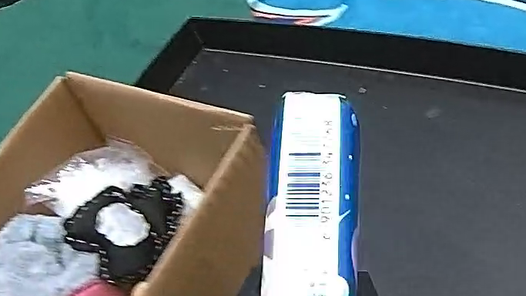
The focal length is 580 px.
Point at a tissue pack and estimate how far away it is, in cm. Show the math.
Location: (313, 245)
Endpoints: (263, 253), (357, 249)
Span in the image = √((357 − 263)² + (253 − 249)²) = 94 px
Real span ≈ 1.8 cm
Depth = focal length × real span / span in the image = 580 × 1.8 / 94 = 11.1 cm
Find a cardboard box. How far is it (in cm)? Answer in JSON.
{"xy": [211, 245], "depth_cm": 26.2}
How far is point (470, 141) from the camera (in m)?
0.361
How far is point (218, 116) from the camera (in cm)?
29.0
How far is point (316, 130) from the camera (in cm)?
11.9
